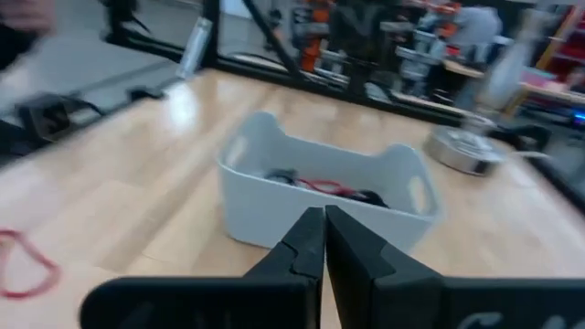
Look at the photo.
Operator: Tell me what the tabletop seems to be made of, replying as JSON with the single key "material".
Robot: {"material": "wood"}
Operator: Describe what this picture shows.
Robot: A black gripper points toward a pale open container with dark and red items inside, sitting on a light wooden table with a blurry, cluttered workspace behind it.
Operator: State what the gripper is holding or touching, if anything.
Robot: Nothing, as far as can be seen.
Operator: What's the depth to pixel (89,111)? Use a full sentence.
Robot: The depth of pixel (89,111) is 40.0 cm.
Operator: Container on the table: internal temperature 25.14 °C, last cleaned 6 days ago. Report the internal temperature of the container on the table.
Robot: The internal temperature of the container is 25.14 °C.
